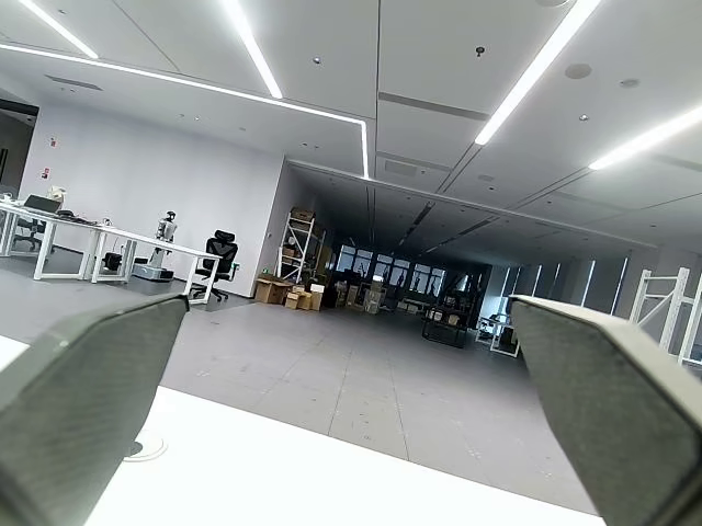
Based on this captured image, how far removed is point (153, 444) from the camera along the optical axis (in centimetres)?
36.2

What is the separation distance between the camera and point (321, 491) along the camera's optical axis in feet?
1.164

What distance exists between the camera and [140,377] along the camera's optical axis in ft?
0.251

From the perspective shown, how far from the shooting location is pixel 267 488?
0.342m

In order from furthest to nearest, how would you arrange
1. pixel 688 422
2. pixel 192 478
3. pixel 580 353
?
pixel 192 478 → pixel 580 353 → pixel 688 422

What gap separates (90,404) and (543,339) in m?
0.098

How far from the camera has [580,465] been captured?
2.78 inches

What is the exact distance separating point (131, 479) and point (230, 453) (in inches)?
3.89

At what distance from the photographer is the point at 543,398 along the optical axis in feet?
0.271

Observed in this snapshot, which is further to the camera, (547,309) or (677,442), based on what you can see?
(547,309)

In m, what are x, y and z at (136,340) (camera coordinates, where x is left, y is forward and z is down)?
(0.047, 0.074, 0.013)

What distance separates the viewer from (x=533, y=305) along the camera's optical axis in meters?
0.085

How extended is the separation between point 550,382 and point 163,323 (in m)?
0.096

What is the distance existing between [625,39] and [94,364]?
8.565 ft

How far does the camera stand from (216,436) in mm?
401

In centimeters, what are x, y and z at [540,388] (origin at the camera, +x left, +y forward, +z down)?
(-4.8, 8.4, 2.7)

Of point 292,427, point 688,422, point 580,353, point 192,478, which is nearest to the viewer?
point 688,422

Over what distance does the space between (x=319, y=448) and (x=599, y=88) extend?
272.0cm

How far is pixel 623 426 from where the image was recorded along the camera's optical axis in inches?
2.32

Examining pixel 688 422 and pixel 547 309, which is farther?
pixel 547 309

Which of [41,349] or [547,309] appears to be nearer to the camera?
[41,349]

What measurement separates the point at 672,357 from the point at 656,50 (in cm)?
263.3

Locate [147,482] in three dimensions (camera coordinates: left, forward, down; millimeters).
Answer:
(189, 311, 188)
